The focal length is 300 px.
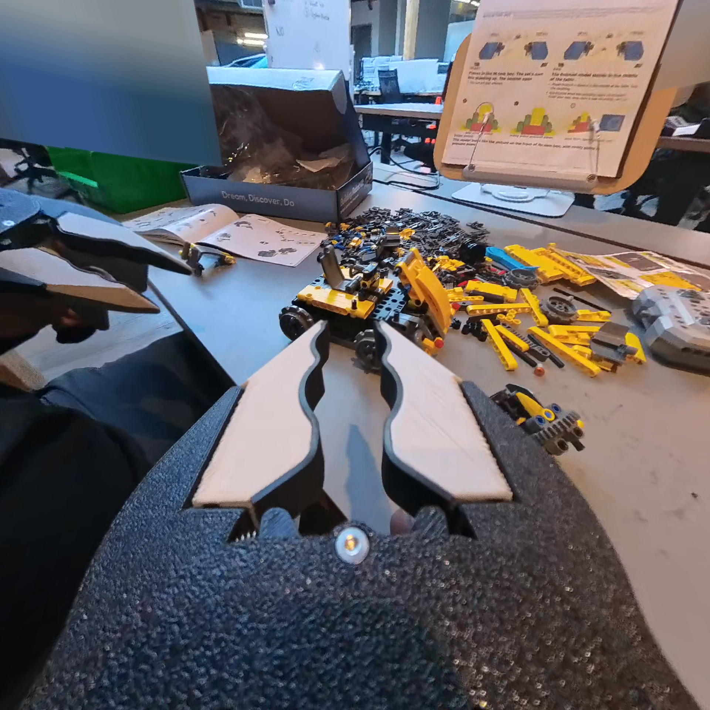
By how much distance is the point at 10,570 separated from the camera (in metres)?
0.138

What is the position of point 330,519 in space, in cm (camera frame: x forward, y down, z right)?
(18.7, 10.3, -1.5)

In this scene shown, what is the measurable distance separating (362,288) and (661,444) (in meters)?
0.255

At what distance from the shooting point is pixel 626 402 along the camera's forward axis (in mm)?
241

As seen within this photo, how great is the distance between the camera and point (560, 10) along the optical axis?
18.86 inches

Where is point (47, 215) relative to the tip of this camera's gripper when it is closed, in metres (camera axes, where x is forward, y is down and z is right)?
(0.081, -0.095, -0.240)

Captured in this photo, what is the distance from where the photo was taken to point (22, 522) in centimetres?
15.0

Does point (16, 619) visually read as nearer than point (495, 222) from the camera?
Yes

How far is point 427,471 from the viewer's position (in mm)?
68

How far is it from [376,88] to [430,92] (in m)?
0.986

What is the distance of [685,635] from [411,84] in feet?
17.693

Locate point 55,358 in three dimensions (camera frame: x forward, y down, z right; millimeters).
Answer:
(1258, 13, -1265)

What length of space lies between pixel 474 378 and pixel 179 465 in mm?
240

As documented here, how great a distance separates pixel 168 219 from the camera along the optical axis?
0.517 metres

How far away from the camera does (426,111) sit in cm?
187.7

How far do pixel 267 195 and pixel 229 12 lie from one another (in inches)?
278.14

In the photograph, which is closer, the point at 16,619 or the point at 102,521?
the point at 16,619

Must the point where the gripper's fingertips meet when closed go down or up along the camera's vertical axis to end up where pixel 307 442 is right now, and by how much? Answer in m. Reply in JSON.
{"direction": "down", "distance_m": 0.036}

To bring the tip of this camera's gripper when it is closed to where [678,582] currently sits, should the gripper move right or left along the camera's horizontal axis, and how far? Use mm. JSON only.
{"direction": "right", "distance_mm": 168}

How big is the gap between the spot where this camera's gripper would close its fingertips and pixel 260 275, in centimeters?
28.9

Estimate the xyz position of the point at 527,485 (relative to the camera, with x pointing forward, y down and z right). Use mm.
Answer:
(66, 29, 38)

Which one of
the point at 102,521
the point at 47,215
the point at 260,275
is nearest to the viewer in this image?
the point at 102,521

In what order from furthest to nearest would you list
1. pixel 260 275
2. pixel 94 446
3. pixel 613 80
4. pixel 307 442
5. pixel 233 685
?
pixel 613 80, pixel 260 275, pixel 94 446, pixel 307 442, pixel 233 685

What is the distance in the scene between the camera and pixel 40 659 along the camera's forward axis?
138 millimetres

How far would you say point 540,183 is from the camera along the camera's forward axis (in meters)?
0.520

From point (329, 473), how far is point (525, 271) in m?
0.351
